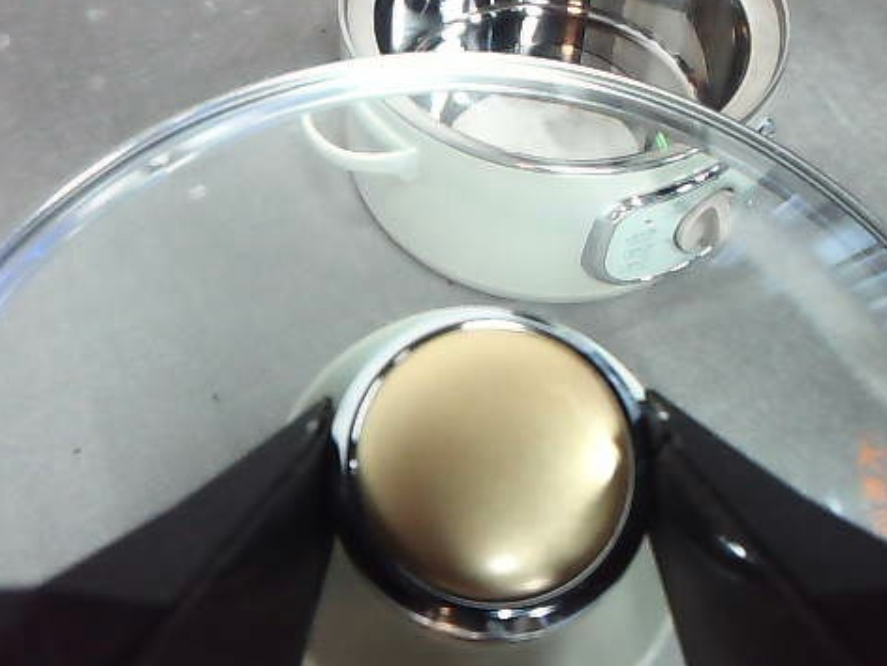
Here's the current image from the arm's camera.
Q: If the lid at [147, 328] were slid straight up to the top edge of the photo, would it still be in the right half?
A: No.
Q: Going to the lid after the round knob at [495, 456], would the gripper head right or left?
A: Left.
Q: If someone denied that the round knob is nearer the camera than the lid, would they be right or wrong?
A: Wrong.
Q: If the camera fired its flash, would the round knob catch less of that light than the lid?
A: No.
